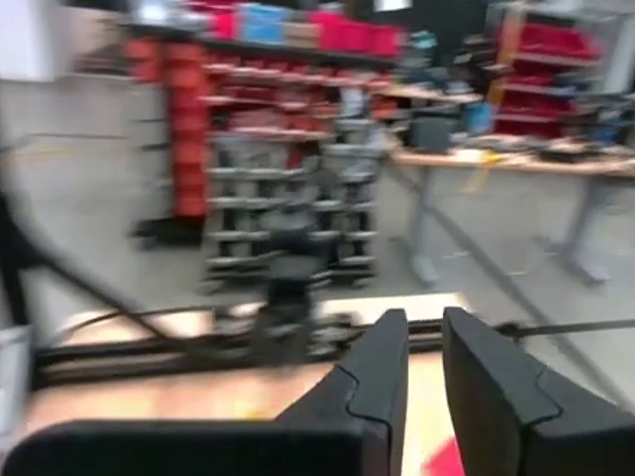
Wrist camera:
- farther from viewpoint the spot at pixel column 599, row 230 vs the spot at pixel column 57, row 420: the spot at pixel column 599, row 230
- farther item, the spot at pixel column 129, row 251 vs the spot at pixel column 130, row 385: the spot at pixel column 129, row 251
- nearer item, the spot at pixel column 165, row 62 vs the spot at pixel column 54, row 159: the spot at pixel column 165, row 62
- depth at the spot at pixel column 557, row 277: 2.87m
